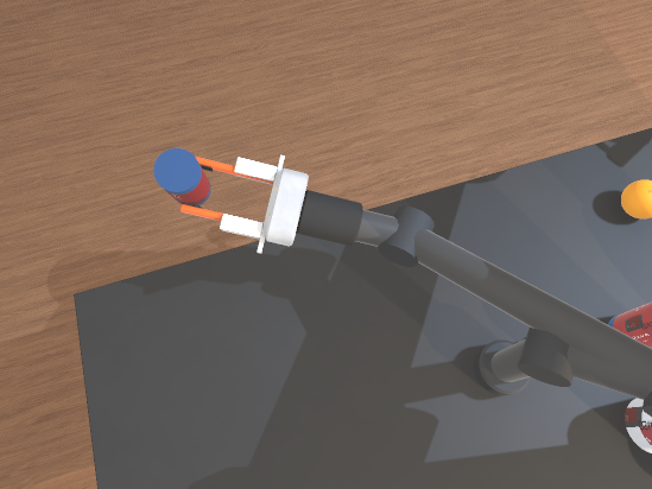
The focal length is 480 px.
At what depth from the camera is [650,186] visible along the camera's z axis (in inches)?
30.16

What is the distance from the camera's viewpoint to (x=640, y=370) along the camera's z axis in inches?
18.98

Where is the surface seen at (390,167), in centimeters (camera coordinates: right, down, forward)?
(26.0, -30.5, 187.8)

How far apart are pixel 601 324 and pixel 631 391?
71mm

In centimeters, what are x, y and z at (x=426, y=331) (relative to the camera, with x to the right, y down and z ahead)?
(15.8, 13.5, 73.7)

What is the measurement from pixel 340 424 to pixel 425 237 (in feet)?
0.969

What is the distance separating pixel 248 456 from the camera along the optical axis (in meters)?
0.672

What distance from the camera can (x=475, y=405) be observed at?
698 mm

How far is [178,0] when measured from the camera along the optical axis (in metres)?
2.194

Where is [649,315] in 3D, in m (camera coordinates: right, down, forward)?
(0.443, 0.096, 0.644)

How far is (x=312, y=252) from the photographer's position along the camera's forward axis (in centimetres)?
78.3

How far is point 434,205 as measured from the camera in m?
0.816

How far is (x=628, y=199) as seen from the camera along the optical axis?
78.1 cm

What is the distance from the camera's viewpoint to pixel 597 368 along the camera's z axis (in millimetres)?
505
